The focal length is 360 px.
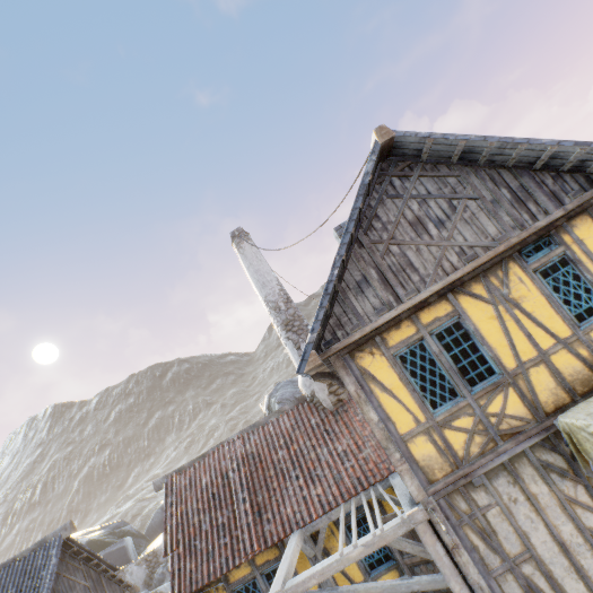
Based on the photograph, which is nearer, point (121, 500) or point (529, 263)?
point (529, 263)

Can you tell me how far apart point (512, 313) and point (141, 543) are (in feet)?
112

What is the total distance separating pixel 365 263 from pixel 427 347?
6.41ft

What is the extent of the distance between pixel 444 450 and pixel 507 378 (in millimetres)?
1693

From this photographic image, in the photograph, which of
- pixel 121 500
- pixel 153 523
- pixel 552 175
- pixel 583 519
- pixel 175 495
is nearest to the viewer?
pixel 583 519

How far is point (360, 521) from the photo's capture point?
346 inches

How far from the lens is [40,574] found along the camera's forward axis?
10113 millimetres

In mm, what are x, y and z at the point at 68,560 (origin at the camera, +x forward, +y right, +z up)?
(10995, -7306, -8494)

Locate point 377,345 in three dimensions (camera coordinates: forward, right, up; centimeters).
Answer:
(682, 155, -94)

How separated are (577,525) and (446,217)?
18.6ft

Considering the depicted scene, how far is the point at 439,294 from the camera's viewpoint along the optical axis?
6853 mm

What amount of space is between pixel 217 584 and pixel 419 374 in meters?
7.75

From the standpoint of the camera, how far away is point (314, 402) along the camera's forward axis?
1127cm

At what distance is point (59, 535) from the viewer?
10.8 m

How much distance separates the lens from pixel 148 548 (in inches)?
1026

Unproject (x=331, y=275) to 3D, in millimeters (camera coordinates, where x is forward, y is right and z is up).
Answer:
(6321, 615, 350)

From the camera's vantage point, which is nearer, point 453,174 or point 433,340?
point 433,340

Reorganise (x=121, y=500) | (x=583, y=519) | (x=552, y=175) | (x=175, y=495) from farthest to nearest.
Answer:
(x=121, y=500)
(x=175, y=495)
(x=552, y=175)
(x=583, y=519)

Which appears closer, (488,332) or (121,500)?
(488,332)

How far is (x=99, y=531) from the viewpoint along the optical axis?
27.6m

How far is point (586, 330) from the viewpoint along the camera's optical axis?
636cm

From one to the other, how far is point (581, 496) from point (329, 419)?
6.23 meters

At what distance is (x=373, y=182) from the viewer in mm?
7337
